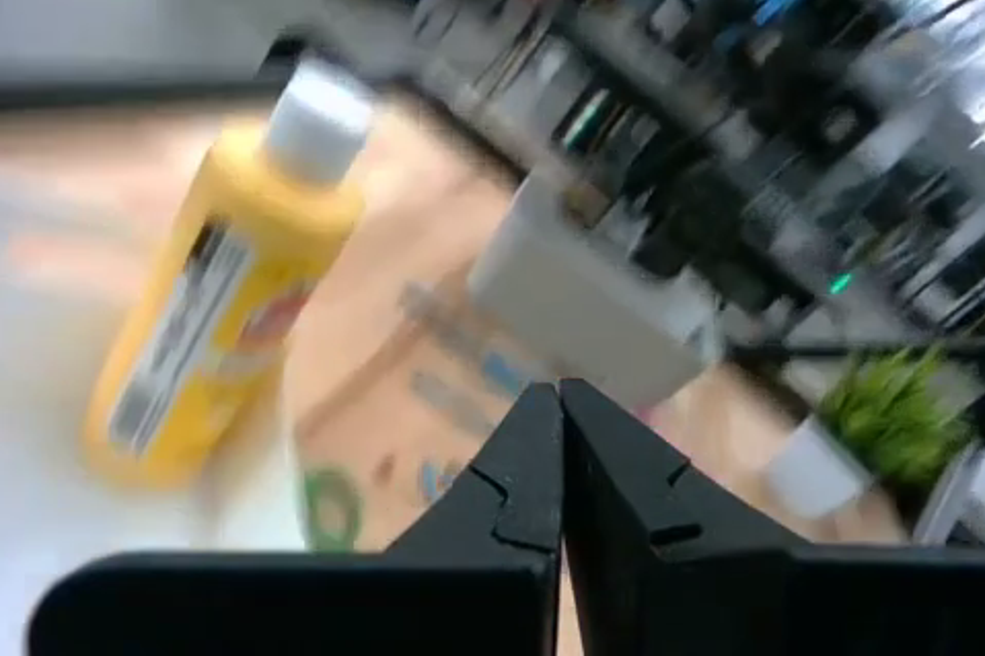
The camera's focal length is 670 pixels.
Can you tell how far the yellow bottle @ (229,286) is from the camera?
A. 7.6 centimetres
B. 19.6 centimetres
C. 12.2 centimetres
B.
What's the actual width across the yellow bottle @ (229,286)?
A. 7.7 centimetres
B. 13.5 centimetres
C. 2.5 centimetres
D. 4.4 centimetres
D.
